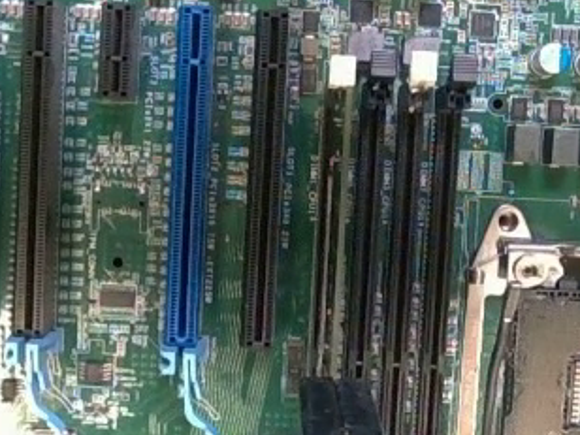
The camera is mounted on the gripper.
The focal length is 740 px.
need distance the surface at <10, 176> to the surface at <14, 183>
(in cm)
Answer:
0.2 cm.
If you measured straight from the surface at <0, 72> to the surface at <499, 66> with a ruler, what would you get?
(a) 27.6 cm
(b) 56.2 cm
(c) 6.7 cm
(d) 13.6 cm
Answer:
(d)
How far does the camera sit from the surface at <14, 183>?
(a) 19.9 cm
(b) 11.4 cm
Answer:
(a)
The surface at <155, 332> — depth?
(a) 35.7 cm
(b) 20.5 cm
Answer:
(b)
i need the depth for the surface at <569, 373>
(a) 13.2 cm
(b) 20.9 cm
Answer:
(b)
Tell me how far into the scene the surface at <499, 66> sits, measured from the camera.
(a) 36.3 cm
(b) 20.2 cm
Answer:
(b)
